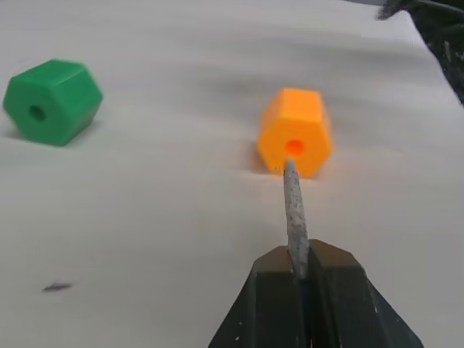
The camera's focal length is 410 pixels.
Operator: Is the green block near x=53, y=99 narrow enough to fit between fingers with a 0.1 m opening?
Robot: yes
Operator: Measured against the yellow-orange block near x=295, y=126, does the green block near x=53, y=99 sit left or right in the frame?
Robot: left
